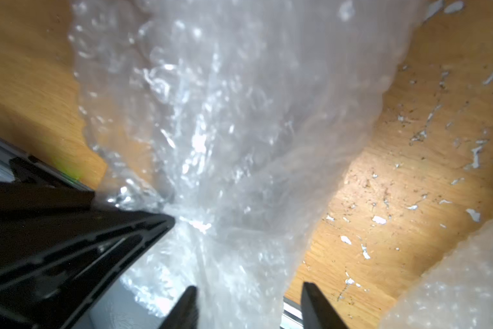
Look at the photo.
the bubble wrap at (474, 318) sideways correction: right: 4 in
